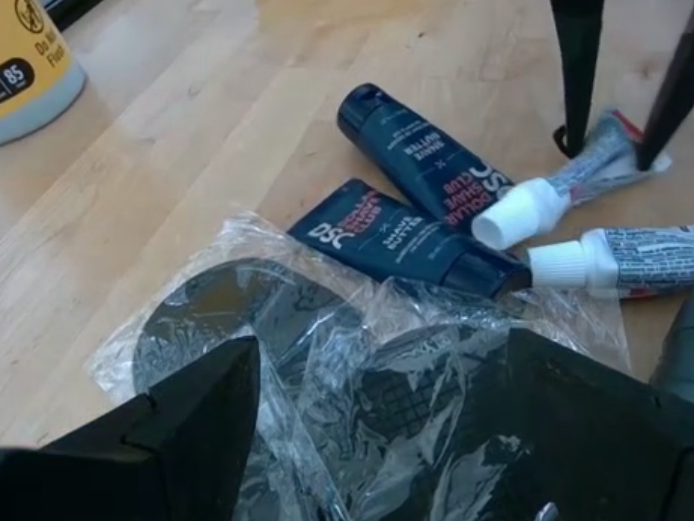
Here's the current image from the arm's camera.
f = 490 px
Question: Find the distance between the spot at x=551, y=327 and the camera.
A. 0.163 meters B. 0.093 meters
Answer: A.

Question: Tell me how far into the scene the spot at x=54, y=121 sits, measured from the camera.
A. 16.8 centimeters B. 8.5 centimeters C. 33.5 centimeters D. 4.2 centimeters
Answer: C.

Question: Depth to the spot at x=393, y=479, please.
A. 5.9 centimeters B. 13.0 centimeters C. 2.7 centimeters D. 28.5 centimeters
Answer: B.

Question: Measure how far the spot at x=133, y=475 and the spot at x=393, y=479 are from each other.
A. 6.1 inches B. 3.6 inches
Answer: B.

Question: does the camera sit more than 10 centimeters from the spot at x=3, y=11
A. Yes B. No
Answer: A.

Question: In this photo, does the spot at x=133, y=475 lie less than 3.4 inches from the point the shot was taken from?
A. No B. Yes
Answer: B.

